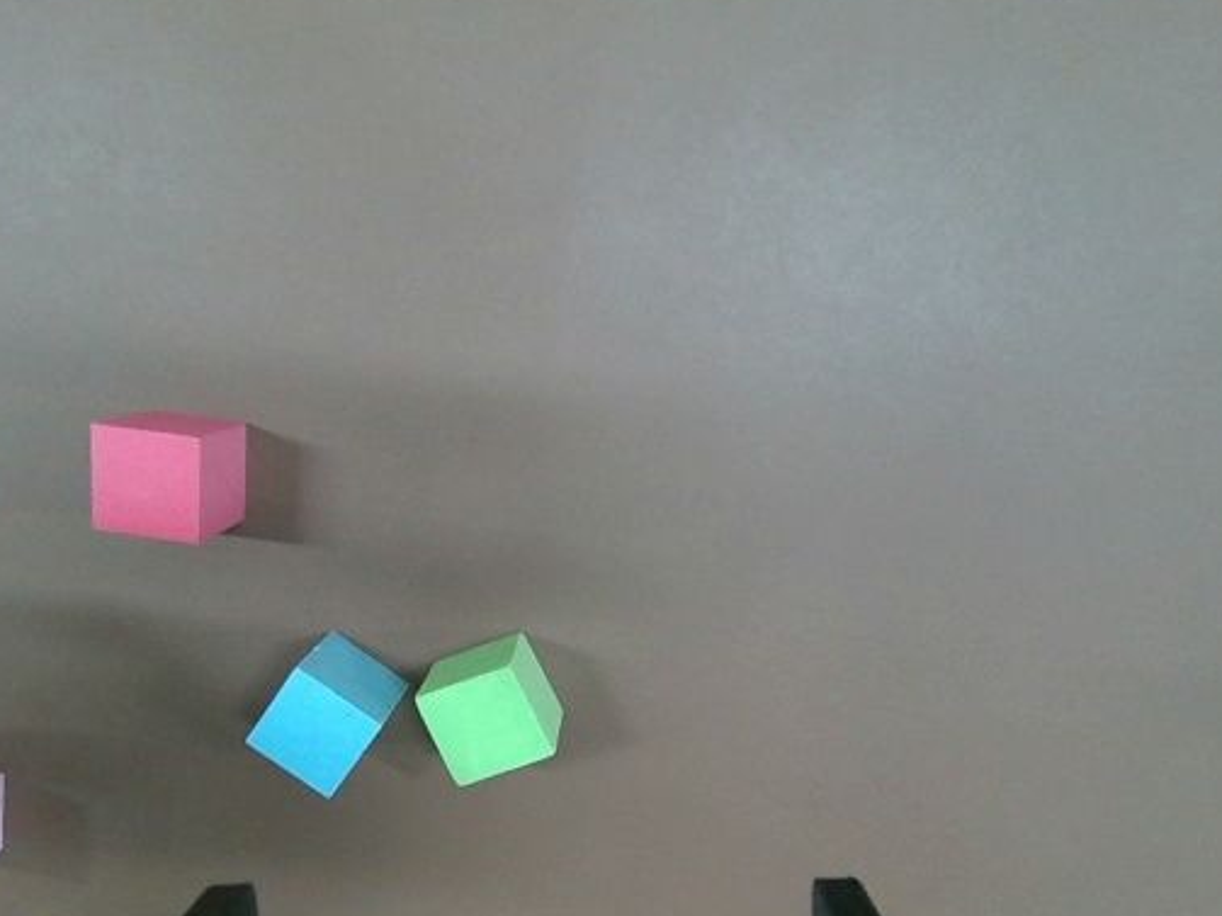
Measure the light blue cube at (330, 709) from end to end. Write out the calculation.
Real size ≈ 8.2 cm
Opposite edges: (286, 772), (369, 654)
Size in the image = √((369 − 286)² + (772 − 654)²) = 144 px
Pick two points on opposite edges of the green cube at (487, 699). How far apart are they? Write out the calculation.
Real size ≈ 7.5 cm
Opposite edges: (469, 649), (512, 768)
Size in the image = √((512 − 469)² + (768 − 649)²) = 127 px
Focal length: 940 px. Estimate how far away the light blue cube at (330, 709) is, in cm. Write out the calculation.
Depth = focal length × real size ÷ size in the image = 940 × 8.2 ÷ 144 = 53.5 cm
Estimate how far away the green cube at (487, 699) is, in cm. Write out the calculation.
Depth = focal length × real size ÷ size in the image = 940 × 7.5 ÷ 127 = 55.5 cm
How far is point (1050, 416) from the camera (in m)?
0.522
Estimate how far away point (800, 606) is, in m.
0.558
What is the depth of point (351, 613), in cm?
57.6
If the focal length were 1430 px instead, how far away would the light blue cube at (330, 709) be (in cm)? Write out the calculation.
Depth = focal length × real size ÷ size in the image = 1430 × 8.2 ÷ 144 = 81.4 cm
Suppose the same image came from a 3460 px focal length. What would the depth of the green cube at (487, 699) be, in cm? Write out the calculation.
Depth = focal length × real size ÷ size in the image = 3460 × 7.5 ÷ 127 = 204.3 cm
